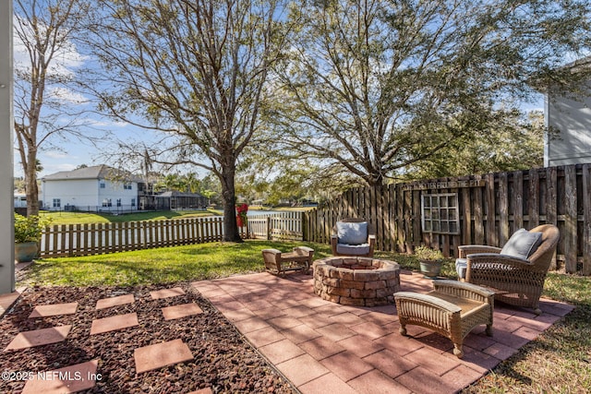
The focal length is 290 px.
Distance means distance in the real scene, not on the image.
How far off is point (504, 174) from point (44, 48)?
497 inches

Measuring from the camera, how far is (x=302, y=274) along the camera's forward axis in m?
5.49

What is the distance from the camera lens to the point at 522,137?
7.13 metres

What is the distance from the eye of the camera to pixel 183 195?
130 ft

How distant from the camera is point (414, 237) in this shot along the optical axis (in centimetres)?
753

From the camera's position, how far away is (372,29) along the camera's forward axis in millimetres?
8148

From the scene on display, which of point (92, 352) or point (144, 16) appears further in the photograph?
point (144, 16)

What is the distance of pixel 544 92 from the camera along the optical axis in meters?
6.30

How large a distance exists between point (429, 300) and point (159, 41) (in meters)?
9.12

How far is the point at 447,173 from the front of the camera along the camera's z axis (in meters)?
8.73

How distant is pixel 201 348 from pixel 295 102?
7.70 meters

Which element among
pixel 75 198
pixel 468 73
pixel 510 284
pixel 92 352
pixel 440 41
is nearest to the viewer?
pixel 92 352

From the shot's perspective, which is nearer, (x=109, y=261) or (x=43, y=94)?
(x=109, y=261)

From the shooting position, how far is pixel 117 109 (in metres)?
8.20

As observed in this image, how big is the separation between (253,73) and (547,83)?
728cm

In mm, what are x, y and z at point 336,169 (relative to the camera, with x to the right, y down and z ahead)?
(1380, -930, 9648)

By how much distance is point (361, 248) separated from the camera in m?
5.83

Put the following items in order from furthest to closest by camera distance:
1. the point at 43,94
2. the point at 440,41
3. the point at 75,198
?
the point at 75,198
the point at 43,94
the point at 440,41

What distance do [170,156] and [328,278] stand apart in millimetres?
7062

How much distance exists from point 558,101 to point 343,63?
5504 millimetres

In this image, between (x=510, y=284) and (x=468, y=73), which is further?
(x=468, y=73)

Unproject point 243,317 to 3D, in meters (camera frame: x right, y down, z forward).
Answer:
(-0.61, 1.41, 3.34)

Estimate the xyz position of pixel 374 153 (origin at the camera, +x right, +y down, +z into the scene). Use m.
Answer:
(2.33, -1.28, 8.46)
